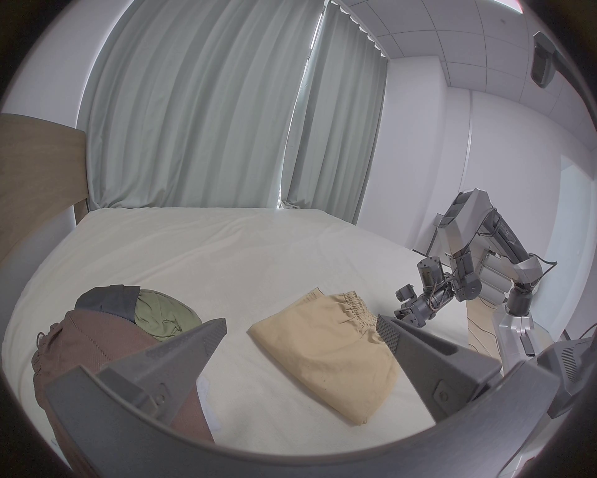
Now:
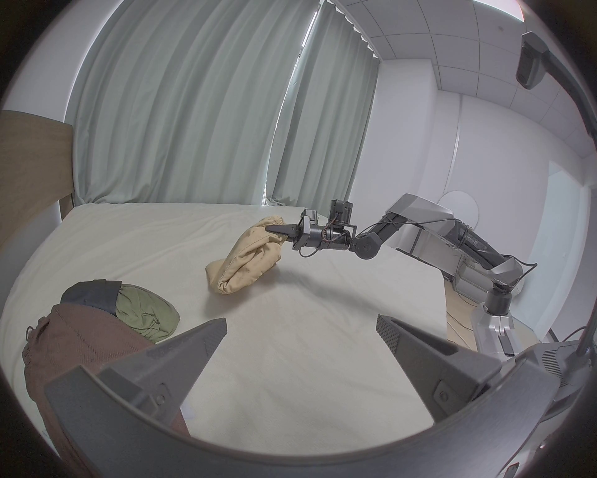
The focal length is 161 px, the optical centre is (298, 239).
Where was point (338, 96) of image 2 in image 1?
[349, 97]
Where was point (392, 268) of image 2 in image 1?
[412, 270]
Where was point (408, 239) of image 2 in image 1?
[424, 240]
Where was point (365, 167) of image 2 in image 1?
[379, 167]
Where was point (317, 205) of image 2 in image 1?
[331, 207]
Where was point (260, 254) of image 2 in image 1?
moved
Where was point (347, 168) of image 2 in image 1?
[361, 169]
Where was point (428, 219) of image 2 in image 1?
moved
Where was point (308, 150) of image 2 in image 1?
[322, 152]
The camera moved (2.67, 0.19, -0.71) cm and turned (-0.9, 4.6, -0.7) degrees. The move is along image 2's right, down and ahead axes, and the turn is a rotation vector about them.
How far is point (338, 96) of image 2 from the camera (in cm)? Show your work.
Match in image 1: (349, 97)
Lens distortion: too large to triangulate
Estimated depth: about 138.8 cm
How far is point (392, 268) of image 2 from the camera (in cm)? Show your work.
Match in image 1: (412, 270)
Lens distortion: too large to triangulate
Estimated depth: about 75.3 cm
